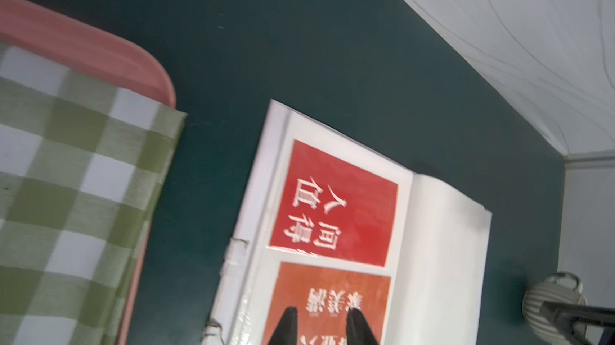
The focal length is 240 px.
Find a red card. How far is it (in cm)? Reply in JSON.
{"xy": [337, 205], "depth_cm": 24.3}
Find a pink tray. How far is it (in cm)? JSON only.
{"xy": [93, 54], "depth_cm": 15.4}
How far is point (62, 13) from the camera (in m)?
0.148
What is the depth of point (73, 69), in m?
0.147
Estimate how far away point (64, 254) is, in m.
0.138
